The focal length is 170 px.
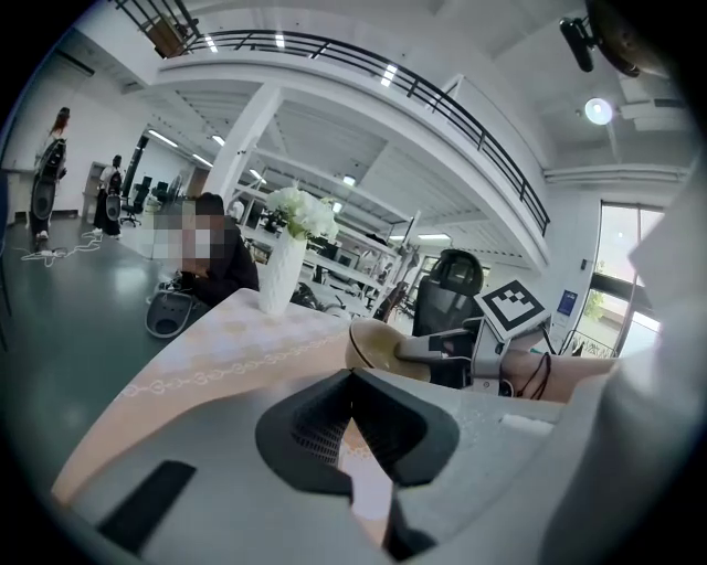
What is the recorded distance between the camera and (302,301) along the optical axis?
152.1 centimetres

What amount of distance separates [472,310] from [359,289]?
6.766ft

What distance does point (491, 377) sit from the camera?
122mm

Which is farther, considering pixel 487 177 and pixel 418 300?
pixel 487 177

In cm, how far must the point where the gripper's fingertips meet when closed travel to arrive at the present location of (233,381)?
17.1

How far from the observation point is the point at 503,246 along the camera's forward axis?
290.1cm

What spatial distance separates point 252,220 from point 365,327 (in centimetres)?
665.6

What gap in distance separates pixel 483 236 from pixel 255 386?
14.317 feet

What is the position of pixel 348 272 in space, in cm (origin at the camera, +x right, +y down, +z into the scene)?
(-2.5, -14.1, 184.1)

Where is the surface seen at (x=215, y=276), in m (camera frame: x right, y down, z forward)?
(-0.888, -0.055, 0.929)

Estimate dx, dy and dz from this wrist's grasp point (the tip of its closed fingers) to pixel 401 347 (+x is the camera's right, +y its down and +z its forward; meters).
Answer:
(0.063, 0.034, 0.111)

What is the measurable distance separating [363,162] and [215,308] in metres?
3.278

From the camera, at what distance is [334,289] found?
232.6 cm

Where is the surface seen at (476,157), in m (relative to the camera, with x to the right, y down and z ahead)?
(1.524, -1.550, 1.445)

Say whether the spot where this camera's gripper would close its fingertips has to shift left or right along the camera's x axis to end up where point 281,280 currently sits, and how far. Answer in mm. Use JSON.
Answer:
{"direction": "left", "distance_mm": 152}

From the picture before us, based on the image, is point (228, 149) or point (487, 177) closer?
point (228, 149)

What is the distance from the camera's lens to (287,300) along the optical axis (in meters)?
0.373

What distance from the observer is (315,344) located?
1.044ft

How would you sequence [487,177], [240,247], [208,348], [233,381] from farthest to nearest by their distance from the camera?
1. [487,177]
2. [240,247]
3. [208,348]
4. [233,381]

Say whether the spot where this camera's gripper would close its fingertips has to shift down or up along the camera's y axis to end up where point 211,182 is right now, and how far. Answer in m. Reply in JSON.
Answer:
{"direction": "up", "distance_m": 1.062}

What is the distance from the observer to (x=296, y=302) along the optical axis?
1.522m

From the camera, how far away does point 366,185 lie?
134.43 inches

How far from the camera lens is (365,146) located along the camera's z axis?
7.049 ft

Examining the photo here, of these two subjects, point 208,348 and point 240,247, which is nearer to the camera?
point 208,348

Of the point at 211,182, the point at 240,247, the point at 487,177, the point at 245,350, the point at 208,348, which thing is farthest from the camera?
the point at 487,177

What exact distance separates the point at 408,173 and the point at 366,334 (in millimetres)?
3036

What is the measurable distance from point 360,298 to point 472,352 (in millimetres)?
2259
